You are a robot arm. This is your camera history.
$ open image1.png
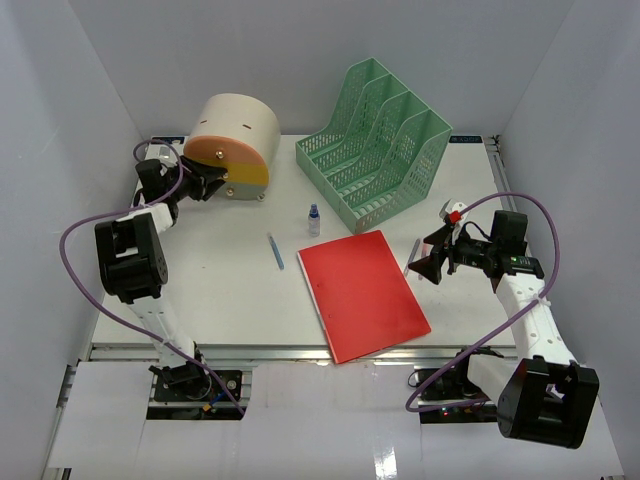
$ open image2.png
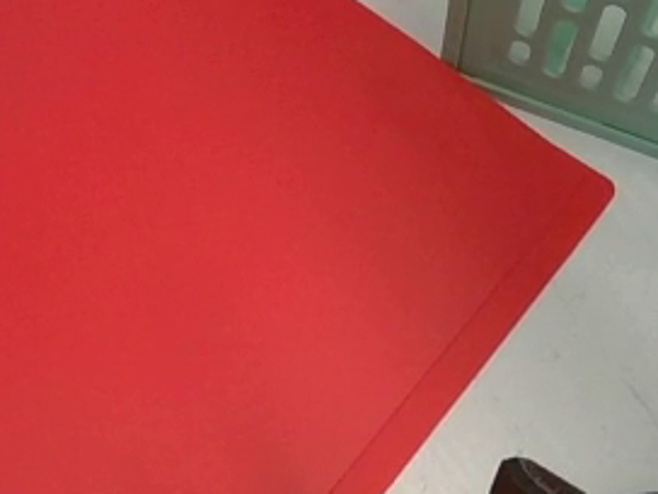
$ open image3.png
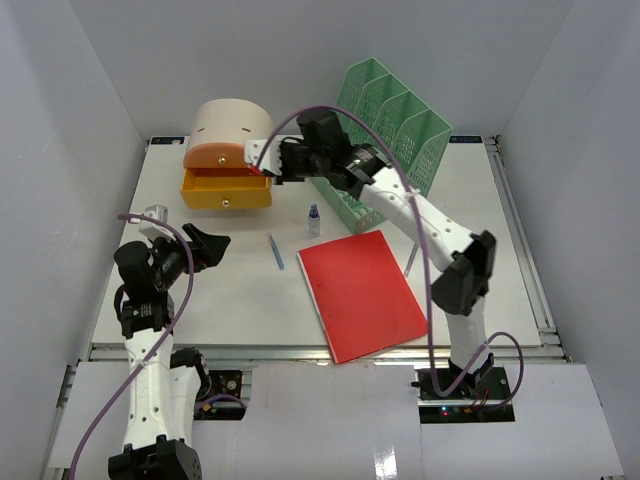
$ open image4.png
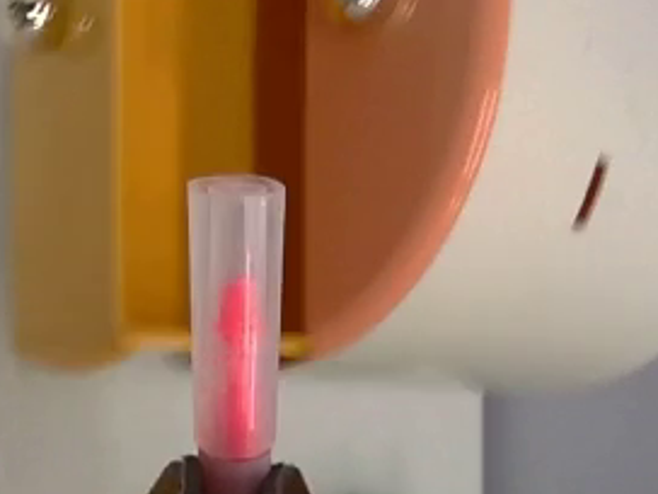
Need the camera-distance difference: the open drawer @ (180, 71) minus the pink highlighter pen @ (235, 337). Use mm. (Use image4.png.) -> 253 millimetres
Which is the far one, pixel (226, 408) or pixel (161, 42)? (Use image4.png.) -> pixel (161, 42)
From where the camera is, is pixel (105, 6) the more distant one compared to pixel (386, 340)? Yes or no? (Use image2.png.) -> yes
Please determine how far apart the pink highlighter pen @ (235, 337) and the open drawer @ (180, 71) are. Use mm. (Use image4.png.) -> 270 millimetres
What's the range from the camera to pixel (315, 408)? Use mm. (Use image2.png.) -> 295 millimetres
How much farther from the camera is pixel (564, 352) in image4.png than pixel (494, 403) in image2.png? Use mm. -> 78 millimetres
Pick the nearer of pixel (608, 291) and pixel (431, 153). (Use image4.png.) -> pixel (431, 153)
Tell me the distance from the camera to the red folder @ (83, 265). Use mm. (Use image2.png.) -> 313 millimetres
